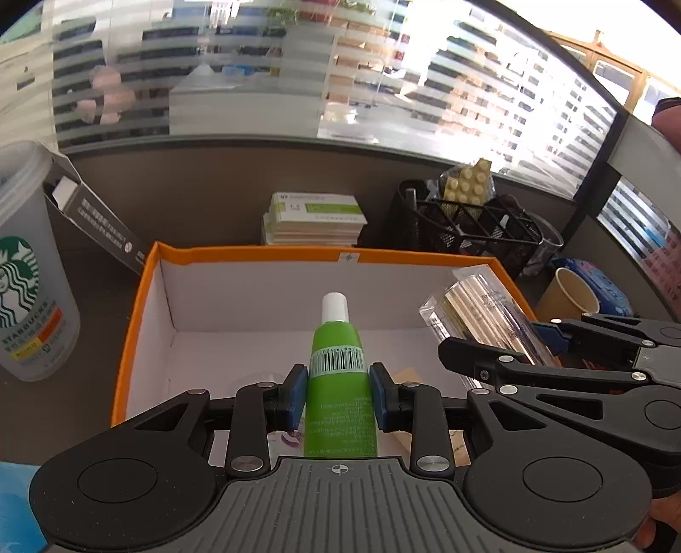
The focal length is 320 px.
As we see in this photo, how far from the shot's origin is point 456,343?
0.149 meters

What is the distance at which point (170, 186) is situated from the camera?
28.6 centimetres

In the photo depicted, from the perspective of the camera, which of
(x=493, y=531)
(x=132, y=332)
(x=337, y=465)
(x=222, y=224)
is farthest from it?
(x=222, y=224)

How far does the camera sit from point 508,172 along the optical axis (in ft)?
1.289

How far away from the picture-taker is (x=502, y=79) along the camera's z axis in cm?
28.0

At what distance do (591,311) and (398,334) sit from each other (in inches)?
10.03

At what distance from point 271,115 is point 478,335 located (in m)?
0.270

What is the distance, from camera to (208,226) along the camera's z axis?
1.099 ft

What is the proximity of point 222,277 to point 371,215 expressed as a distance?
8.62 inches

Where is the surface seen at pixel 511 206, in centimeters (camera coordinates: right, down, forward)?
(23.6, -12.1, 38.7)

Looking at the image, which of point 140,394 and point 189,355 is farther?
point 189,355

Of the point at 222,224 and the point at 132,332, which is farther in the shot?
the point at 222,224

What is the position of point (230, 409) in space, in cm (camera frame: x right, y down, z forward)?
(-3.4, 3.5, 8.7)

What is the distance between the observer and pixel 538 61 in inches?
10.20

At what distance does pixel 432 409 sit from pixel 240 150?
0.967 ft

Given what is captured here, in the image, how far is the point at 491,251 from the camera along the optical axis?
0.331 metres

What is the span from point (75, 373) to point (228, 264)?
0.618ft

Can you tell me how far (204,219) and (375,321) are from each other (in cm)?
21.8

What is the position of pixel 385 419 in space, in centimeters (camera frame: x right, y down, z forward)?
(1.4, 4.1, 9.8)

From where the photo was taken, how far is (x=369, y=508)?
4.7cm

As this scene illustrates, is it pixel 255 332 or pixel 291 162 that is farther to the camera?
pixel 291 162

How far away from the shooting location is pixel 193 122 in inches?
9.95

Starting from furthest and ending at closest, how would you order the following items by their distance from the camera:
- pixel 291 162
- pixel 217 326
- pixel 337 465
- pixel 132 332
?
pixel 291 162, pixel 217 326, pixel 132 332, pixel 337 465
